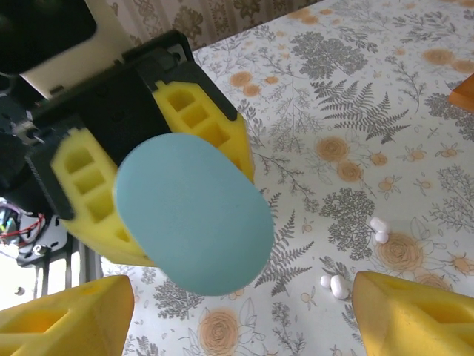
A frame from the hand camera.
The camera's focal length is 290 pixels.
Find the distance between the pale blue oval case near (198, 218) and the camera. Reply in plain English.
From where the picture was taken, the pale blue oval case near (198, 218) is about 8.9 centimeters away.
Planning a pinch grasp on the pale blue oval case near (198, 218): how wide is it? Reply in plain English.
For the pale blue oval case near (198, 218), the width is 3.9 centimeters.
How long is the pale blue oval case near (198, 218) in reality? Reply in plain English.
The real-world length of the pale blue oval case near (198, 218) comes to approximately 5.8 centimeters.
